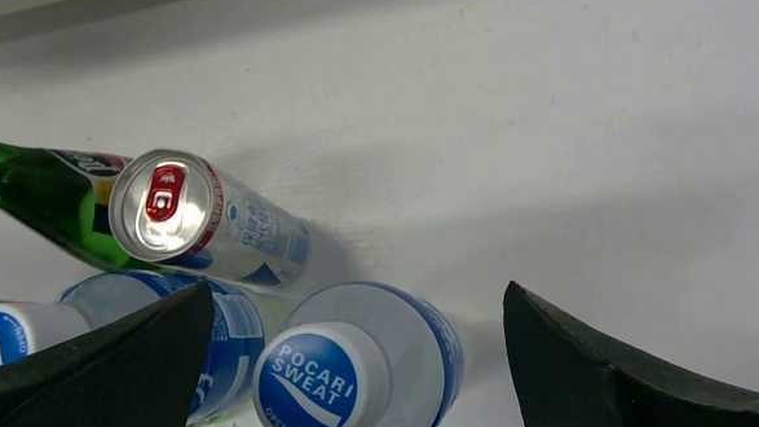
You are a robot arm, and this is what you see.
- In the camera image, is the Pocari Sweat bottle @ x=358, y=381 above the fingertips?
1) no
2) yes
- 1
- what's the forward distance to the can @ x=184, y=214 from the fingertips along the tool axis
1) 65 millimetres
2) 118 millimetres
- 1
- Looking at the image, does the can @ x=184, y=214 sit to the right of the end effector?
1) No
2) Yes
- 1
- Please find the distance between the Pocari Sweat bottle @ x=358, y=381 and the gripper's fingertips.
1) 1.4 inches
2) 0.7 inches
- 1
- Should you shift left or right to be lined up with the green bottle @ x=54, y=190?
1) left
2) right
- 1
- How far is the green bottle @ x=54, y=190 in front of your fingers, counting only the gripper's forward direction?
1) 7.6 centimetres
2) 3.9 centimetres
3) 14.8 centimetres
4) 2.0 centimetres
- 1
